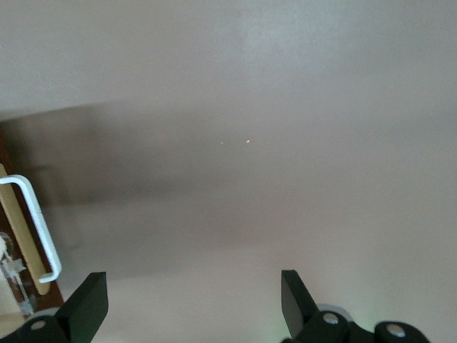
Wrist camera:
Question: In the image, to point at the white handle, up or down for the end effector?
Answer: up

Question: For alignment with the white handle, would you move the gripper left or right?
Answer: left

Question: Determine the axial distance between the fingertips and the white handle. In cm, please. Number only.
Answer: 23.5

